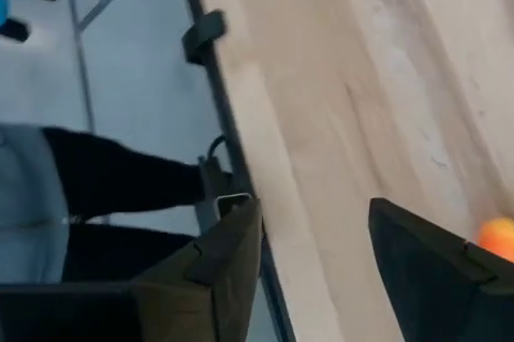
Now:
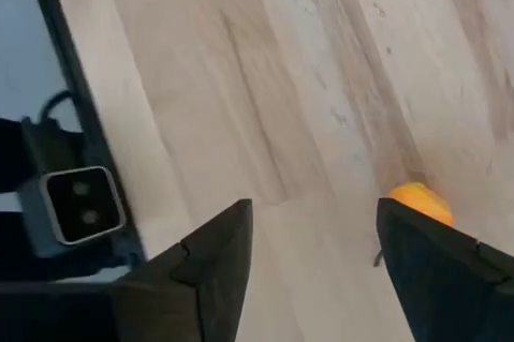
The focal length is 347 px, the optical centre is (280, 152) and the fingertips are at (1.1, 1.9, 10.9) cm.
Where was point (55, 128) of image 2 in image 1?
[217, 163]
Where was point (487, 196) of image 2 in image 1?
out of view
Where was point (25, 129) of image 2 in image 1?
[201, 166]
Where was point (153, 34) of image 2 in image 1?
[292, 98]
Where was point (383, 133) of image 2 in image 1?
[477, 178]
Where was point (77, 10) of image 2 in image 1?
[234, 79]
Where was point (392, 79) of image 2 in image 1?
[484, 135]
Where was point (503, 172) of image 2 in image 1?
out of view
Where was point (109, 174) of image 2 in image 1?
[252, 198]
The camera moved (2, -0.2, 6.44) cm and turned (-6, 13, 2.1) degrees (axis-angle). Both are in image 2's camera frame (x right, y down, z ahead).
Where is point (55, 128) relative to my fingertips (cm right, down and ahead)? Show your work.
Match in image 1: (217, 163)
Lens distortion: small
Without the rotation = (217, 163) rotated by (6, -13, -2.1) degrees = (130, 130)
Parallax in x = 130 - 55 = 75 px
Pixels from centre = 130 - 280 = -150 px
Depth = (focal length · move right - pixels from centre · move ahead) / parallax = (347 · 2 - (-150) · 6.44) / 75 = (694 - (-966)) / 75 = 1660 / 75 = 22.1 cm
Right of the camera ≈ -14.6 cm
Down from the camera ≈ -1.6 cm
From the fingertips = (right, down, depth) - fingertips = (-14.6, -1.6, 22.1) - (1.1, 1.9, 10.9) = (-15.7, -3.5, 11.2) cm
Between the fingers? no
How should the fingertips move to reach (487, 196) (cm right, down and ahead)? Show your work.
Match in image 1: out of view, so can't triangulate
Estimated depth ≈ 15.6 cm
Right of the camera = (x - centre x) · depth / focal length = (487 - 280) · 15.6 / 347 = 9.3 cm
Down from the camera = (y - centre y) · depth / focal length = (196 - 152) · 15.6 / 347 = 2.0 cm
From the fingertips = (right, down, depth) - fingertips = (9.3, 2.0, 15.6) - (1.1, 1.9, 10.9) = (8.2, 0.1, 4.7) cm
Between the fingers? no
